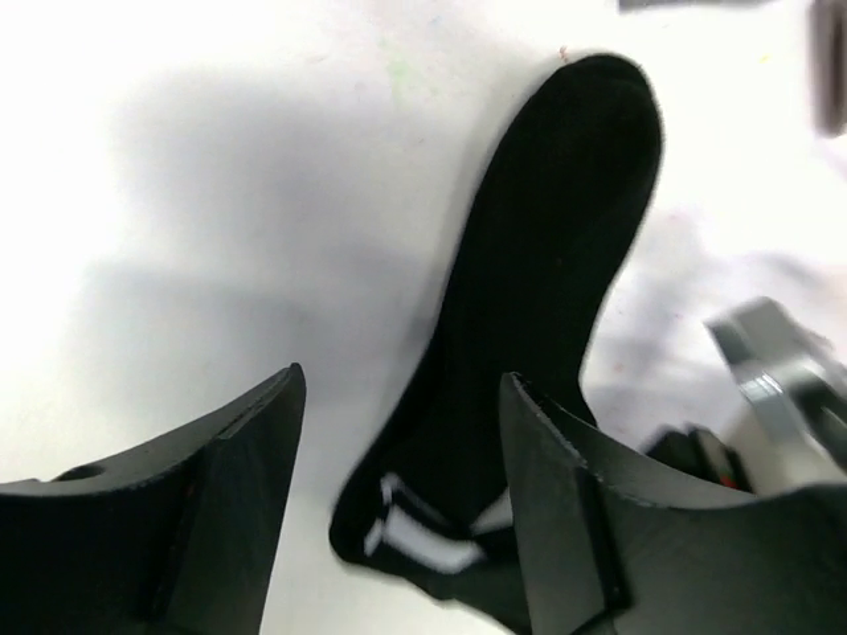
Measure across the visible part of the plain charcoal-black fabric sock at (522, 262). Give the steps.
True size ≈ 22.8 cm
Edge pixels: (426, 591), (582, 60)
Apparent size = √((582 - 426)² + (591 - 60)²) = 553 px
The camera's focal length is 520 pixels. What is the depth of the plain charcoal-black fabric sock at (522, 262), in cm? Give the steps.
Distance = focal length × true size / apparent size = 520 × 22.8 / 553 = 21.4 cm
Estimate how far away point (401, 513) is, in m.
0.213
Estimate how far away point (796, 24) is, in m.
0.228
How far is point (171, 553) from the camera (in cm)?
7.3
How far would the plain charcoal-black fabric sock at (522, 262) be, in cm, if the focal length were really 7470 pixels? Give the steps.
Distance = focal length × true size / apparent size = 7470 × 22.8 / 553 = 308.0 cm
